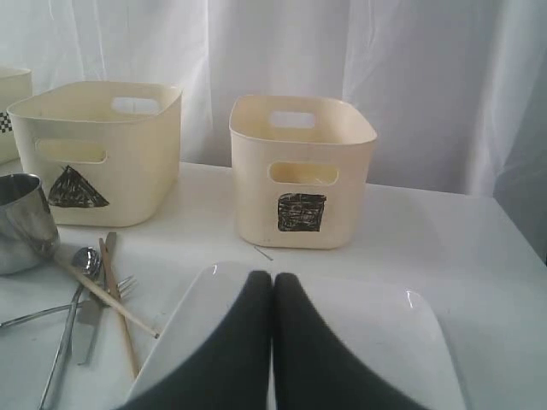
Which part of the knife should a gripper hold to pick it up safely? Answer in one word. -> Handle
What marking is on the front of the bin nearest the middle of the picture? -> It has a dark, roughly square patch with a scribbled look.
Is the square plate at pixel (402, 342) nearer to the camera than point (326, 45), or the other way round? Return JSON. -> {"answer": "square plate at pixel (402, 342)"}
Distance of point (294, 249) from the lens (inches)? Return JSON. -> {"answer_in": 21.1}
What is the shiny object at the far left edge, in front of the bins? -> It is a metal cup.
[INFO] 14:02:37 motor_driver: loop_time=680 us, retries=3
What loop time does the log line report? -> 680 us
